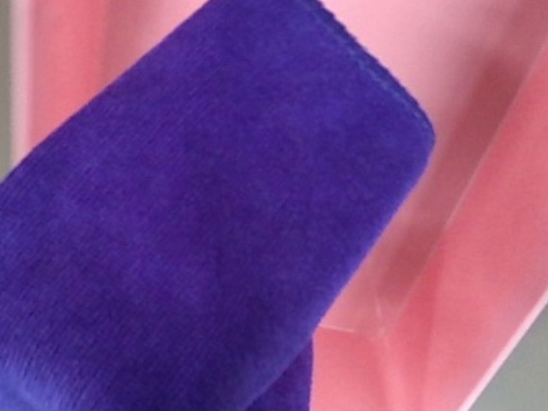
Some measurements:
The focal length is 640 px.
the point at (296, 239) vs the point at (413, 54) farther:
point at (413, 54)
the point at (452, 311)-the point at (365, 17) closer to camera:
point at (365, 17)
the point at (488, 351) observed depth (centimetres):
33
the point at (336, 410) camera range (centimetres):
40
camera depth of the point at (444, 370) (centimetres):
37
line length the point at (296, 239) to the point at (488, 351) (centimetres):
22
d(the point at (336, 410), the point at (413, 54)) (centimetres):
22
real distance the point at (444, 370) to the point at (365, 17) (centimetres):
20
